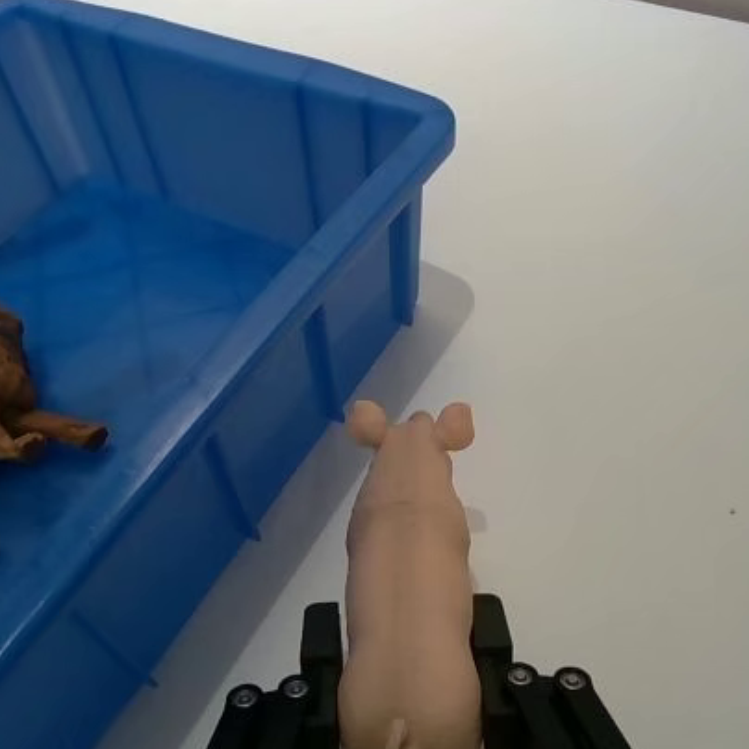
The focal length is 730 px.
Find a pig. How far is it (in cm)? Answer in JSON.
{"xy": [408, 698], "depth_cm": 14.3}
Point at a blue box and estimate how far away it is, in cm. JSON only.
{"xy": [190, 204], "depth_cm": 28.6}
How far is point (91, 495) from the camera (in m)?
0.140
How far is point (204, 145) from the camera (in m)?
0.258
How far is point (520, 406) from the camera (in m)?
0.238
